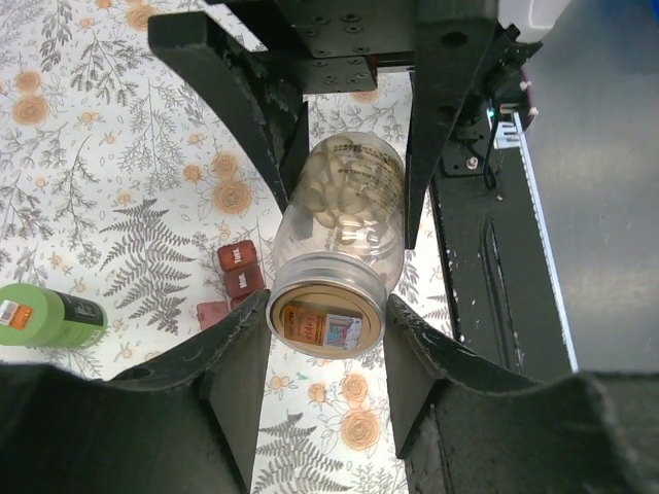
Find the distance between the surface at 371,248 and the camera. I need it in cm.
14.2
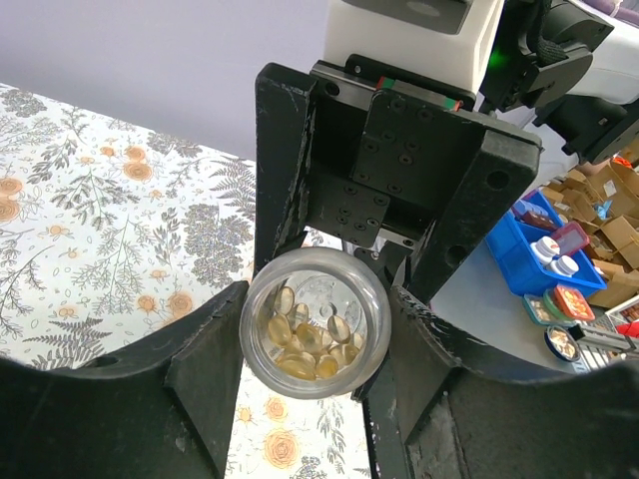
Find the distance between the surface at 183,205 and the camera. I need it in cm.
58.6
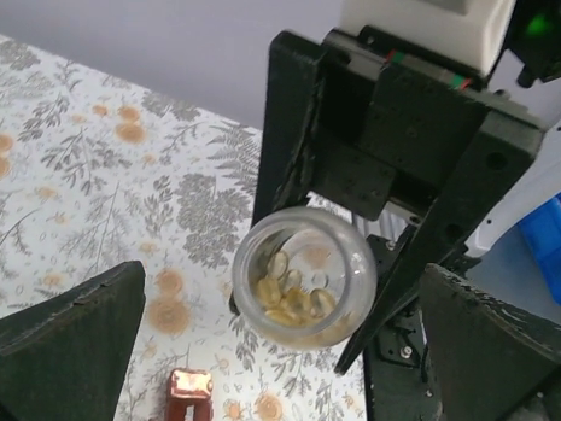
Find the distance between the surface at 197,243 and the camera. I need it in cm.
57.6
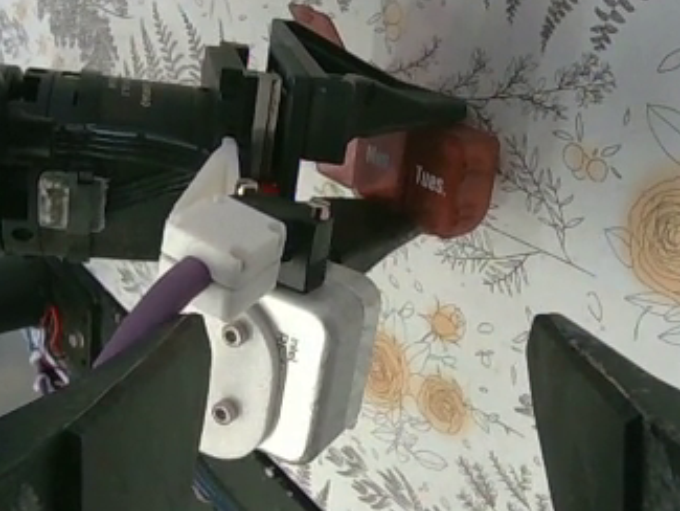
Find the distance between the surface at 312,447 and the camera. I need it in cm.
18.0
